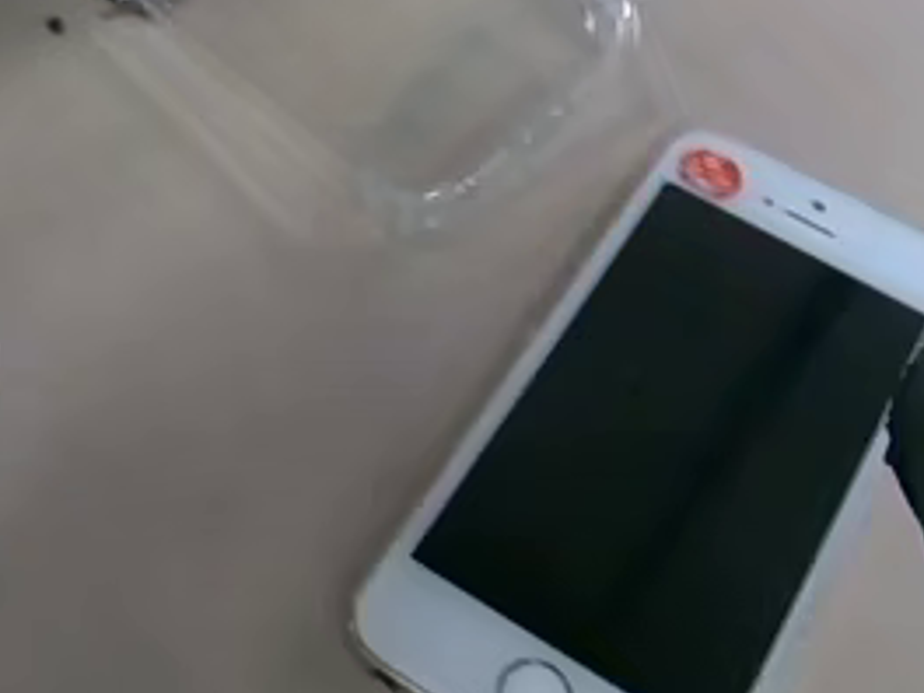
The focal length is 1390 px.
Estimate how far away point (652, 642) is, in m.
0.194
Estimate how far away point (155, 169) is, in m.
0.244
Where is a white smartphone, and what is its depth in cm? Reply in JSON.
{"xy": [596, 589], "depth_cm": 19.8}
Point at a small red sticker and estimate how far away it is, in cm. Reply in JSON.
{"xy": [712, 169], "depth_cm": 24.4}
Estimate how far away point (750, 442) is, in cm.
21.3
